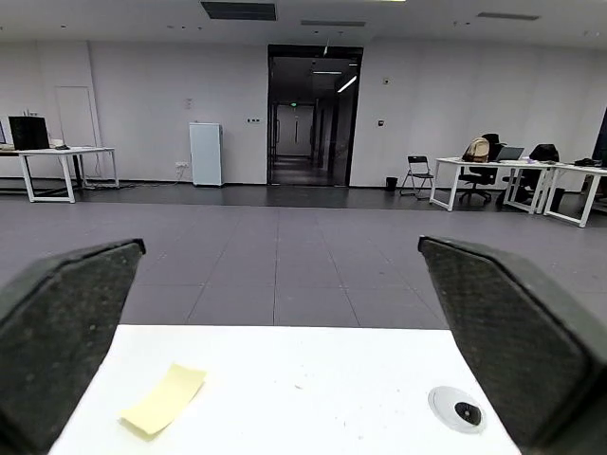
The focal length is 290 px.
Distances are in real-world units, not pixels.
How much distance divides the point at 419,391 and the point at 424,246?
34.2cm

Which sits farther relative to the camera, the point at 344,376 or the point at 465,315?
the point at 344,376

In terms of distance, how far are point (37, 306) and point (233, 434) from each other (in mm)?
308

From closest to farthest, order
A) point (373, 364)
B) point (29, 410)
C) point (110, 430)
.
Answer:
point (29, 410), point (110, 430), point (373, 364)

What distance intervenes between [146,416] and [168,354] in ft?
0.324

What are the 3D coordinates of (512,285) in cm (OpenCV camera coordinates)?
(4.5, 1.0, 6.0)

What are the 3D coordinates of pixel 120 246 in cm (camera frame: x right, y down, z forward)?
(-5.4, 0.3, 8.8)

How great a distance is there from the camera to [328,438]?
0.296 m

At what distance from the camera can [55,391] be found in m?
0.060

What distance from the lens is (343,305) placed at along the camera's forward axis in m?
1.753

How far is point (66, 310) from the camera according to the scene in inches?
2.53

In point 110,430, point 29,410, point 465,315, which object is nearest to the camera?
point 29,410

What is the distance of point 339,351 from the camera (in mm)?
420

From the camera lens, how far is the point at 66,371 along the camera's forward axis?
6.4 cm

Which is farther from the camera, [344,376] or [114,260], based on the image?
[344,376]

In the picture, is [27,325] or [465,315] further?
[465,315]

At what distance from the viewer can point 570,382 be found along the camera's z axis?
0.150ft

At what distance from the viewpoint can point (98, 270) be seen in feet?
0.248

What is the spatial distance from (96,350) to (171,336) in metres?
0.405

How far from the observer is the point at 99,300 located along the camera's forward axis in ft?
0.251

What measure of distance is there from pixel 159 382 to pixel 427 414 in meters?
0.317

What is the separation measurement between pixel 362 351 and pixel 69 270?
0.417m

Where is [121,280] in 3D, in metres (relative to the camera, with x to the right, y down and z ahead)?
(-0.053, 0.013, 0.087)
